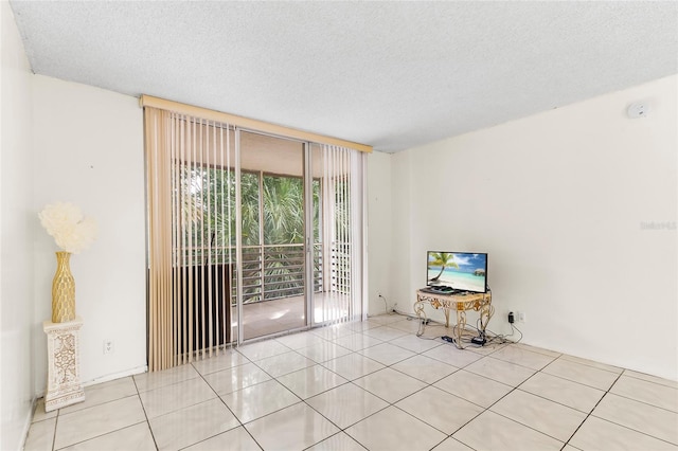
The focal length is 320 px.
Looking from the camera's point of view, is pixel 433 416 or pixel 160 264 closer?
pixel 433 416

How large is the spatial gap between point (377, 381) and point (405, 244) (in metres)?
2.50

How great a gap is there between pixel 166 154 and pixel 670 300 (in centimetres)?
455

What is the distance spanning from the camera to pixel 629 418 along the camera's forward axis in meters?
2.07

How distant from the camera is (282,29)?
1939mm

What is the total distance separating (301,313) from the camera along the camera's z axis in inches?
187

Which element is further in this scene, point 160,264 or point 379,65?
point 160,264

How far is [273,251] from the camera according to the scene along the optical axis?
5.41 metres

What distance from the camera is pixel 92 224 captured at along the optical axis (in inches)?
94.1

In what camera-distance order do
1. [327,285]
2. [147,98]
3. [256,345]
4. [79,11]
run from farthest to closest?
[327,285] → [256,345] → [147,98] → [79,11]

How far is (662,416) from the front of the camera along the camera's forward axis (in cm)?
209

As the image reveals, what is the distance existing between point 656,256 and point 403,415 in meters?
2.53

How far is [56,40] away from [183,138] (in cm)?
114

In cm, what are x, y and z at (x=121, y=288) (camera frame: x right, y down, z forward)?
(-190, 55, 275)

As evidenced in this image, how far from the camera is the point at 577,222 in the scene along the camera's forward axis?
3.09 meters

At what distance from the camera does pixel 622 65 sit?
241 cm

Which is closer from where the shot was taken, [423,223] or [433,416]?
[433,416]

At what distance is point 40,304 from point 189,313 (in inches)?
42.4

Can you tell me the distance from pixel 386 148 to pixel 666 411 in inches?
153

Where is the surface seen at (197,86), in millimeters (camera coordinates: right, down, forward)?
(-1197, -1179, 2670)

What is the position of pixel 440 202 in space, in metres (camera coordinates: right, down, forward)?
(1.39, -0.31, 4.32)

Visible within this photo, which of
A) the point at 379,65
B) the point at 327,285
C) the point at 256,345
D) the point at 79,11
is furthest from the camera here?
the point at 327,285

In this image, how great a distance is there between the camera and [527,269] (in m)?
3.44
